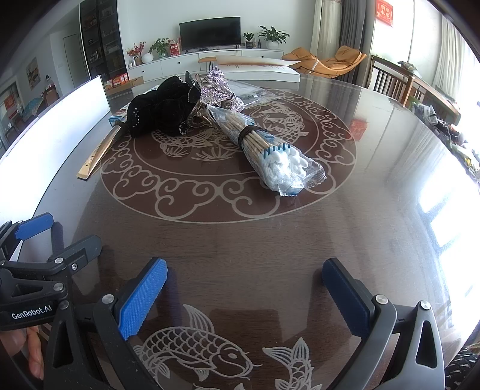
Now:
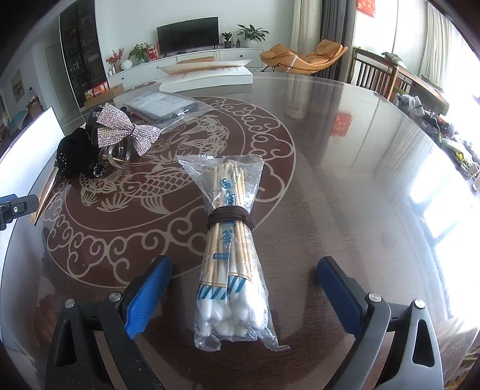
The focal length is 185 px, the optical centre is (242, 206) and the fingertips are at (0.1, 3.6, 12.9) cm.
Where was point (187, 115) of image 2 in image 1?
[262, 98]
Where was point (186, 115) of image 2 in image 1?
[261, 97]
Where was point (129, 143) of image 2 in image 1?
[225, 108]
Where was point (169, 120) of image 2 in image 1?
[248, 99]
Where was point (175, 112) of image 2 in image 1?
[250, 94]
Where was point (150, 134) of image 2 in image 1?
[239, 105]
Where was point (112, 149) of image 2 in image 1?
[210, 109]
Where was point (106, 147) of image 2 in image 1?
[206, 105]
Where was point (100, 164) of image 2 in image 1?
[185, 124]
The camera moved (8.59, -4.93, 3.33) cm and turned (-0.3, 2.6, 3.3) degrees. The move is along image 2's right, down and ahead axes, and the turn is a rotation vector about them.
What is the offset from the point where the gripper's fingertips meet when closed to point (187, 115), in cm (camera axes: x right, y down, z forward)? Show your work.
Same point in image 1: (262, 98)
Lens distortion: too large to triangulate
Depth by eye: about 22.8 cm
Right of the camera: about -7.7 cm
Down from the camera: about -12.6 cm
From the fingertips = (right, down, depth) - fingertips = (-7.7, -12.6, 22.8) - (0.1, 3.6, 12.9) = (-7.8, -16.2, 9.9) cm
If I closed now, would that point be between the fingertips? no
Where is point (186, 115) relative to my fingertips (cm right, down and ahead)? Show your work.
Same point in image 1: (261, 97)
Lens distortion: too large to triangulate
Depth by eye: about 22.9 cm
Right of the camera: about -7.9 cm
Down from the camera: about -12.8 cm
From the fingertips = (right, down, depth) - fingertips = (-7.9, -12.8, 22.9) - (0.1, 3.6, 12.9) = (-8.0, -16.4, 10.0) cm
If I closed now, would that point be between the fingertips? no
